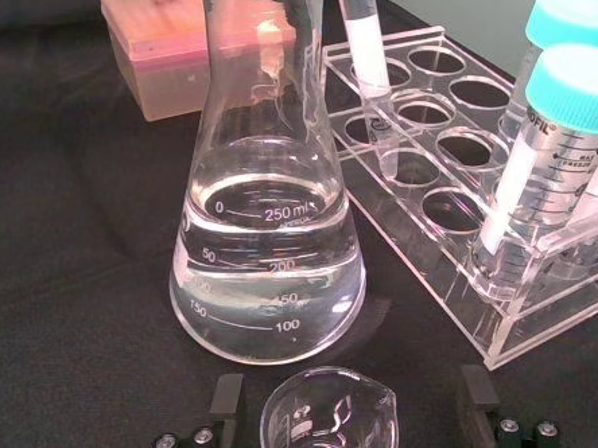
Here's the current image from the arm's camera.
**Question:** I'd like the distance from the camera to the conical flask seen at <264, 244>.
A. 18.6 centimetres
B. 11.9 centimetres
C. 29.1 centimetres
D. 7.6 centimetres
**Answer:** A

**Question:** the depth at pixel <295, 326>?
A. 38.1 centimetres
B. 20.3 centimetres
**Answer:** B

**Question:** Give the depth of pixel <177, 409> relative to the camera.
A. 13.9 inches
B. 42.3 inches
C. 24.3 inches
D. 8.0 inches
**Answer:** D

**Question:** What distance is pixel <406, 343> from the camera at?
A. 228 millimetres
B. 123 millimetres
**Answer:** A

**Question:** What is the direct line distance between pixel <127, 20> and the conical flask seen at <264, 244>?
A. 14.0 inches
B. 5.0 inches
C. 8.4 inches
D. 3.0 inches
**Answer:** C

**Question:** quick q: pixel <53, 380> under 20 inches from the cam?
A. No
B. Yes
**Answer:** B

